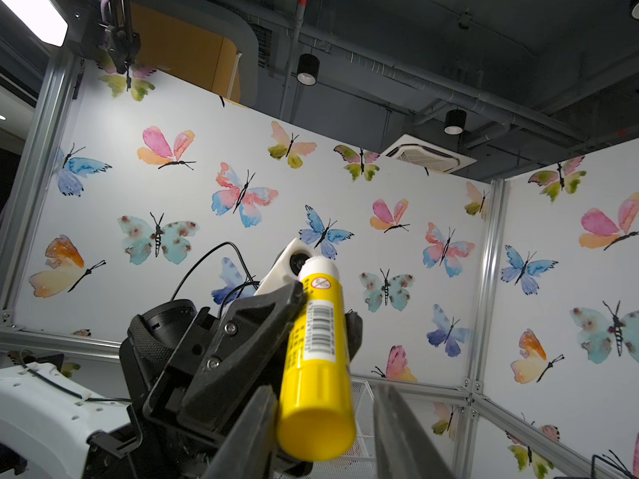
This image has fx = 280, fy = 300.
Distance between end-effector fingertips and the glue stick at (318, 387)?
0.4 in

